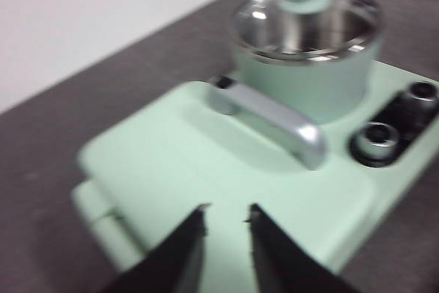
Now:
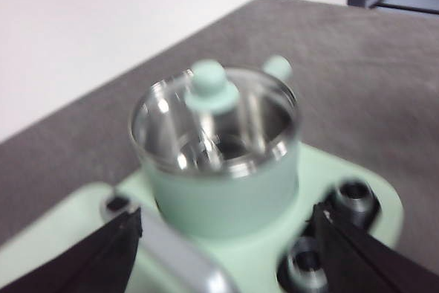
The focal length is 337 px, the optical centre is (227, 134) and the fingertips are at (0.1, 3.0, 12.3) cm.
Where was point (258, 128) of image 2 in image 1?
[335, 41]
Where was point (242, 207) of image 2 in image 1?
[321, 91]
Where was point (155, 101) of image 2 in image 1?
[250, 10]
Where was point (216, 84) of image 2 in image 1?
out of view
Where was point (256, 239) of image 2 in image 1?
[329, 124]
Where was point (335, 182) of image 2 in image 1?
[403, 88]
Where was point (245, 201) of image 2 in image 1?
[324, 86]
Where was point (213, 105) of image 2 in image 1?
[307, 8]
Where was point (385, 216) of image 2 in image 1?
out of view
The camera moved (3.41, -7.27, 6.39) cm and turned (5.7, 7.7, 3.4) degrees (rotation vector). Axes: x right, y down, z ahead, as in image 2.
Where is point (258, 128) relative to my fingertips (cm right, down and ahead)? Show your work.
In image 1: (335, 41)
Lens distortion: small
Without the rotation = (335, 41) rotated by (-5.7, -7.7, -3.4) degrees = (281, 74)
Parallax in y = 74 − 128 = -54 px
Pixels from centre = 74 − 134 = -60 px
Depth = (focal length × move down − pixels from centre × move ahead) ÷ parallax = (337 × (-7.27) − (-60) × 6.39) ÷ (-54) = (-2449.99 − (-383.4)) ÷ (-54) = -2066.59 ÷ (-54) = 38.3 cm
Right of the camera = (x − centre x) × depth ÷ focal length = (258 − 227) × 38.3 ÷ 337 = 3.5 cm
Down from the camera = (y − centre y) × depth ÷ focal length = (128 − 134) × 38.3 ÷ 337 = -0.7 cm
From the fingertips = (right, down, depth) − fingertips = (3.5, -0.7, 38.3) − (0.1, 3.0, 12.3) = (3.4, -3.7, 26.0) cm
Between the fingers? no
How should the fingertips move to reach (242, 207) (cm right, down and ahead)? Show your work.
In image 1: (321, 91)
Lens distortion: small
Without the rotation = (321, 91) rotated by (-5.7, -7.7, -3.4) degrees = (271, 122)
Parallax in y = 122 − 207 = -85 px
Pixels from centre = 122 − 134 = -12 px
Depth = (focal length × move down − pixels from centre × move ahead) ÷ parallax = (337 × (-7.27) − (-12) × 6.39) ÷ (-85) = (-2449.99 − (-76.68)) ÷ (-85) = -2373.31 ÷ (-85) = 27.9 cm
Right of the camera = (x − centre x) × depth ÷ focal length = (242 − 227) × 27.9 ÷ 337 = 1.2 cm
Down from the camera = (y − centre y) × depth ÷ focal length = (207 − 134) × 27.9 ÷ 337 = 6.0 cm
From the fingertips = (right, down, depth) − fingertips = (1.2, 6.0, 27.9) − (0.1, 3.0, 12.3) = (1.1, 3.0, 15.6) cm
Between the fingers? no
